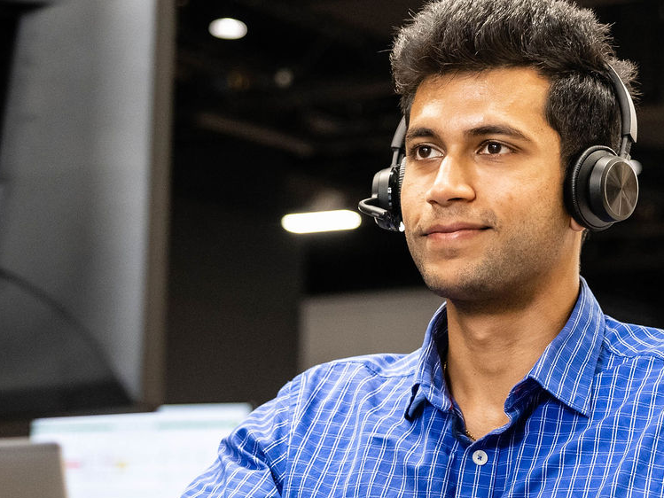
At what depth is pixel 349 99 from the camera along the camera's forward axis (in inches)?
290

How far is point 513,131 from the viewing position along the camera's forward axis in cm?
154

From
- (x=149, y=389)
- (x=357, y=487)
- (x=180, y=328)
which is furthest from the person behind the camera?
(x=180, y=328)

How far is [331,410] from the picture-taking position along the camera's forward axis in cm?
163

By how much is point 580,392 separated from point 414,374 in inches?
7.8

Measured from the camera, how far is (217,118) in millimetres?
7209

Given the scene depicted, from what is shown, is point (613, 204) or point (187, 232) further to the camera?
point (187, 232)

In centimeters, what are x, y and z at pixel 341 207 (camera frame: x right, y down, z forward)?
(6, -24, 993)

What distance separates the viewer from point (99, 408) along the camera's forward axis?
2.96ft

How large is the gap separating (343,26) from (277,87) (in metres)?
0.98

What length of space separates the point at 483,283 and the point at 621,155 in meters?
0.20

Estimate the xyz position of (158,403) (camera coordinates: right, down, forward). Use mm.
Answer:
(-92, 83, 917)

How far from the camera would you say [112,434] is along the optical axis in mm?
3873

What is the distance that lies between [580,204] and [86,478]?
8.23ft

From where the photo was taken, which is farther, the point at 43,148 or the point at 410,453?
the point at 410,453

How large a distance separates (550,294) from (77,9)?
76 centimetres

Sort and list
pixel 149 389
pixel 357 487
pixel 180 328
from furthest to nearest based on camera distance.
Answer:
pixel 180 328
pixel 357 487
pixel 149 389

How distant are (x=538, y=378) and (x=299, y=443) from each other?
0.25 m

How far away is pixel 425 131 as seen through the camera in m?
1.57

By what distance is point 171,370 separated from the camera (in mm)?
7392

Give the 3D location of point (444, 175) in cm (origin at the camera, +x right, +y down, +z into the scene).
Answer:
(10, -7, 152)

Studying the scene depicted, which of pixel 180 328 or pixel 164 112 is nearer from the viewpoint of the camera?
pixel 164 112

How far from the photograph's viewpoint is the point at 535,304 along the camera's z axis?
158 cm
